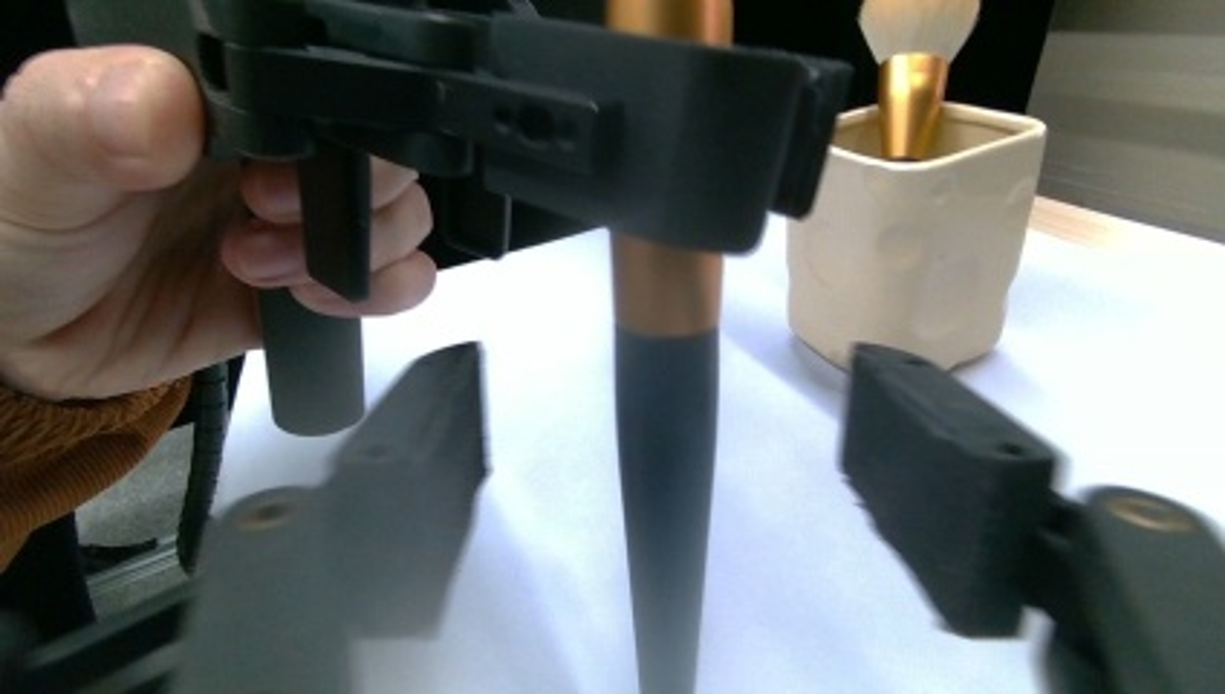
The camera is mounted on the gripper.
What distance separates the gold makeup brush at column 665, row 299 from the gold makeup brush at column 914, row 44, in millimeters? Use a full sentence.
The gold makeup brush at column 665, row 299 and the gold makeup brush at column 914, row 44 are 263mm apart.
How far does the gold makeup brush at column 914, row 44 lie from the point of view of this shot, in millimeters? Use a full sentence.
The range from the camera to the gold makeup brush at column 914, row 44 is 277mm.
